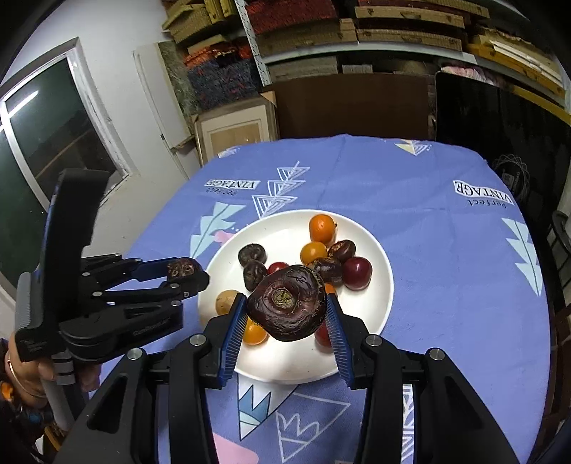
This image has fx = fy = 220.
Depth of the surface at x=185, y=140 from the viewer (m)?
It's 1.323m away.

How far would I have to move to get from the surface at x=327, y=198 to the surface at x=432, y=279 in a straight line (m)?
About 0.245m, straight-line.

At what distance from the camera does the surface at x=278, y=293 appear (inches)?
The surface at x=278, y=293 sits about 4.5in away.

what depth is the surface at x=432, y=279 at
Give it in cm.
It's 24.8cm away.

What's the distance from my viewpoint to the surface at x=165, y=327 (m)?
Maybe 0.116m.

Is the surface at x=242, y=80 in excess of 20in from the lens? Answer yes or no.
yes

